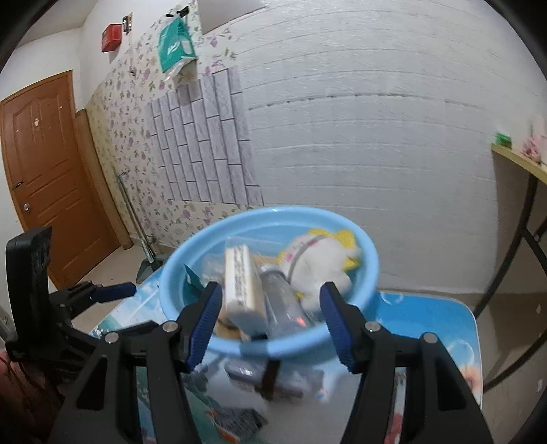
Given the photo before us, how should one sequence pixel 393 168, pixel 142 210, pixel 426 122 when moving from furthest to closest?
pixel 142 210, pixel 393 168, pixel 426 122

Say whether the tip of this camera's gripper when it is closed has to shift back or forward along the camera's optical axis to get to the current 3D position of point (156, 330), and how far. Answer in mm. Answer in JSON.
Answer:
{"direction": "back", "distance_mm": 61}

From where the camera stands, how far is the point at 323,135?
24.60 inches

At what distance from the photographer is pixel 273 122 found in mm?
670

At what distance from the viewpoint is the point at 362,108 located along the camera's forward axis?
0.52 metres

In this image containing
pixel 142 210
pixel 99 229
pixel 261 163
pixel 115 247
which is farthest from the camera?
pixel 115 247

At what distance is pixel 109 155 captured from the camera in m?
1.25

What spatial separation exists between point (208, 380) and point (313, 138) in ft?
2.28

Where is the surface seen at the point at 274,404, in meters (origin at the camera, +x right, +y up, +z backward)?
(0.003, -0.177, -0.159)

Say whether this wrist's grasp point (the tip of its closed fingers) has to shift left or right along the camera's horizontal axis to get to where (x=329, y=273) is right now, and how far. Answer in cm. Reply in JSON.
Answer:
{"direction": "right", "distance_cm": 5.0}

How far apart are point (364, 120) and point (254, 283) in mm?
620

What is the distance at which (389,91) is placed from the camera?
450 millimetres

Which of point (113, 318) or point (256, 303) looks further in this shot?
point (113, 318)

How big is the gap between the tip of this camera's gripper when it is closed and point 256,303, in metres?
0.02

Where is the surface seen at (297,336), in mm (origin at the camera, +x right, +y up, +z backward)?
(19, -76, -137)

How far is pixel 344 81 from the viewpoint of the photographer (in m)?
0.49

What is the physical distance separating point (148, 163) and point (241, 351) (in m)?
1.28

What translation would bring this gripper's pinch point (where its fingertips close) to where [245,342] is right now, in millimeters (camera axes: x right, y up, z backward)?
(-20, -46, -8)

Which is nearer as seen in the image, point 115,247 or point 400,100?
point 400,100

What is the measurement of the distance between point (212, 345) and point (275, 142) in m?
0.70

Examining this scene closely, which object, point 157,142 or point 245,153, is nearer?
point 245,153

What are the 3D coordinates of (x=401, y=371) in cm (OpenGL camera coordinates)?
(14.2, -15.4, -15.7)

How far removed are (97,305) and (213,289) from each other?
1692 mm

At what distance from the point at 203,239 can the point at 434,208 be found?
71.9cm

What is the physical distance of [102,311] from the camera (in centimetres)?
104.3

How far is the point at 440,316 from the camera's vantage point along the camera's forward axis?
198 mm

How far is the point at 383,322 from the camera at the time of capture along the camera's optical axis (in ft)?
0.73
